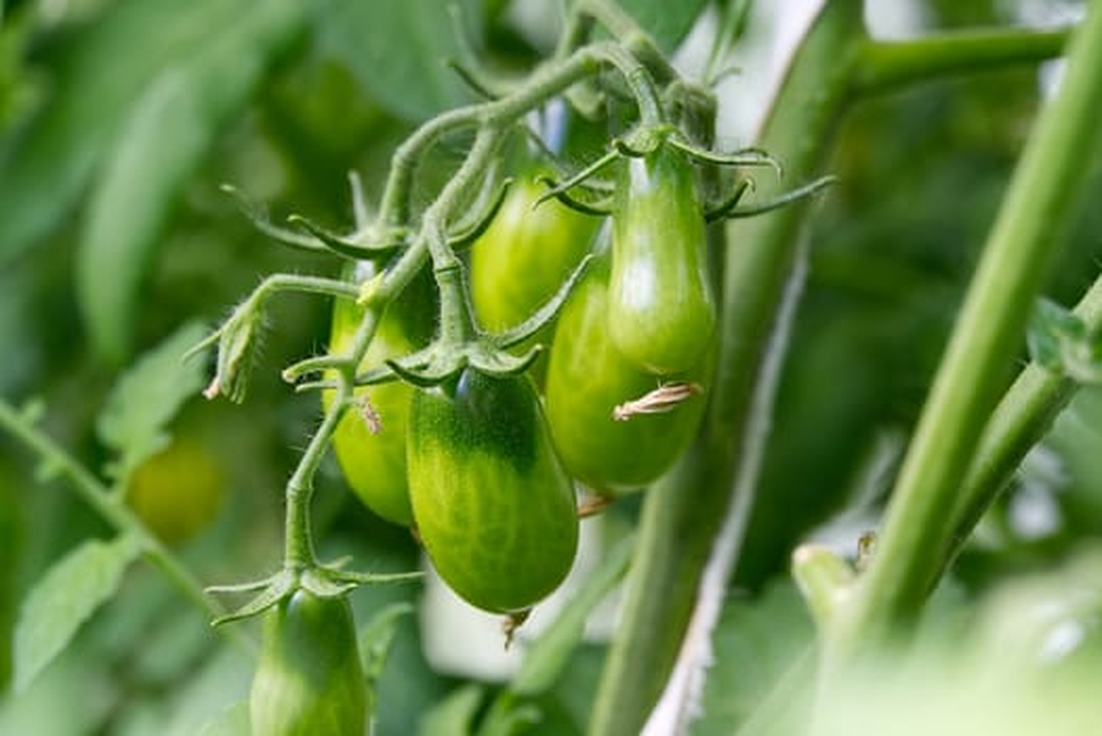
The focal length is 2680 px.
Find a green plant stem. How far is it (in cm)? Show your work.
Location: (949, 55)
Opposite edges: (856, 70), (1067, 36)
Size in pixels = √((1067 - 856)² + (70 - 36)²) = 214 px
Real size ≈ 5.1 cm
Depth = focal length × real size / size in pixels = 2680 × 5.1 / 214 = 63.9 cm
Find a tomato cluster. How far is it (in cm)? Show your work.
Location: (589, 383)
Opposite edges: (430, 556), (690, 165)
Size in pixels = √((690 - 430)² + (556 - 165)²) = 470 px
Real size ≈ 9.4 cm
Depth = focal length × real size / size in pixels = 2680 × 9.4 / 470 = 53.6 cm
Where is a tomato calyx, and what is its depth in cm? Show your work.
Location: (476, 350)
Opposite edges: (356, 383), (587, 263)
Size in pixels = √((587 - 356)² + (383 - 263)²) = 260 px
Real size ≈ 5.2 cm
Depth = focal length × real size / size in pixels = 2680 × 5.2 / 260 = 53.6 cm
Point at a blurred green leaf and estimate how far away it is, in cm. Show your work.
Location: (150, 400)
Opposite edges: (110, 472), (198, 324)
Size in pixels = √((198 - 110)² + (472 - 324)²) = 172 px
Real size ≈ 4.4 cm
Depth = focal length × real size / size in pixels = 2680 × 4.4 / 172 = 68.6 cm
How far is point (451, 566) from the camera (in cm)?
54.1
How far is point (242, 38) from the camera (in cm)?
80.9
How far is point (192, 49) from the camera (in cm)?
83.2
